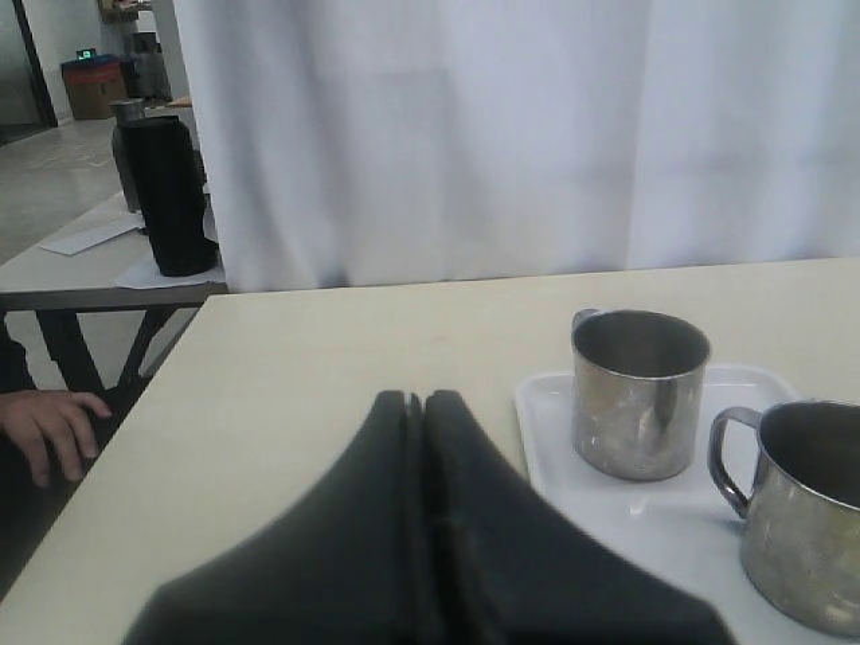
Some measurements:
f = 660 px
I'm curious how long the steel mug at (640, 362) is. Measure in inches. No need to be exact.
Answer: 4 in end to end.
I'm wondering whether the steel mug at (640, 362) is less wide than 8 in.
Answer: Yes.
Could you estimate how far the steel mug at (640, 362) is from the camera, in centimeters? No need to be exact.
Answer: Looks like 47 cm.
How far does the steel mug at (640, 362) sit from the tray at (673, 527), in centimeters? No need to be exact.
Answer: Best guess: 12 cm.
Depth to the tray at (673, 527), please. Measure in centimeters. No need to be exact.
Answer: I'd say 39 cm.
